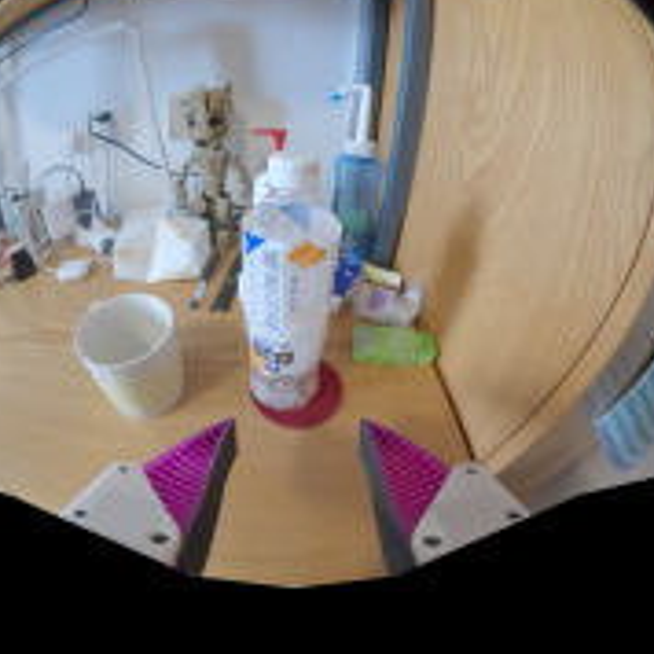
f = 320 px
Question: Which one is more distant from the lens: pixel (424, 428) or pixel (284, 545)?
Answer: pixel (424, 428)

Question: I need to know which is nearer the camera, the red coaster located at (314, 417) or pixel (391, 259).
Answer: the red coaster located at (314, 417)

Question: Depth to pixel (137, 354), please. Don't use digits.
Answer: eleven inches

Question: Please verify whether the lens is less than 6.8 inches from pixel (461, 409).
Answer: no

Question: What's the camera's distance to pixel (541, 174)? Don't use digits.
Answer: seven inches

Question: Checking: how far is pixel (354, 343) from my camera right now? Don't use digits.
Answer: thirteen inches

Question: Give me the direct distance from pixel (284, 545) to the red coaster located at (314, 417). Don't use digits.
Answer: five inches

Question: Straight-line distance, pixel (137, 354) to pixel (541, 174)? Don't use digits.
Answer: fifteen inches

